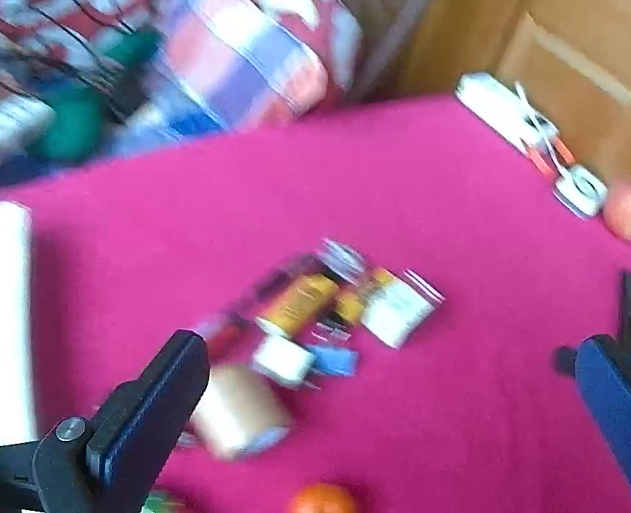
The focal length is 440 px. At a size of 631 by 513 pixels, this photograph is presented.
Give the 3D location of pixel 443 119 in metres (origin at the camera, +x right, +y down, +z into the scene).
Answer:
(0.186, -0.201, 0.610)

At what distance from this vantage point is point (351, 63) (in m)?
0.52

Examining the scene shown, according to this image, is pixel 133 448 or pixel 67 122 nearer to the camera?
pixel 133 448

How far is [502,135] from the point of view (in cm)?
61.1

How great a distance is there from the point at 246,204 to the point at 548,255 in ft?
1.13

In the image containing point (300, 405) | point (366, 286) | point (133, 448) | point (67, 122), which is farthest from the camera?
point (67, 122)

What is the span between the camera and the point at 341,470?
28.7cm

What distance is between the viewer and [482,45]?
0.61 metres

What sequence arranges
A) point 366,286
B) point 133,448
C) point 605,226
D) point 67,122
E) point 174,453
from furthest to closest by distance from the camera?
1. point 605,226
2. point 67,122
3. point 366,286
4. point 174,453
5. point 133,448

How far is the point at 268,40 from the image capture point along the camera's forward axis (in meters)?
0.49

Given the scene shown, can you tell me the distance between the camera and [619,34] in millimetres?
439

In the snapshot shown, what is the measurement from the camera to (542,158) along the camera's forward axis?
558mm

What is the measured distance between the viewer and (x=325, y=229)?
42.9 cm

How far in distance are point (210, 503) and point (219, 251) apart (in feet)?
0.69

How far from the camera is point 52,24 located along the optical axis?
55.7 centimetres

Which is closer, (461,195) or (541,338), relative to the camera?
(541,338)

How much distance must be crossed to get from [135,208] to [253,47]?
249 millimetres

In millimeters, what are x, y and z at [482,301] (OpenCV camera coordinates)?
(160, 46, 410)

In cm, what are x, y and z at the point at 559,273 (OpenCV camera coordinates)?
(27.6, 2.4, 45.1)

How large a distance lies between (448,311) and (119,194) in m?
0.33

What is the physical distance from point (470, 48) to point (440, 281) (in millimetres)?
432

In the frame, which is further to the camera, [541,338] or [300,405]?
[541,338]

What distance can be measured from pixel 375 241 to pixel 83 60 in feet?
1.85
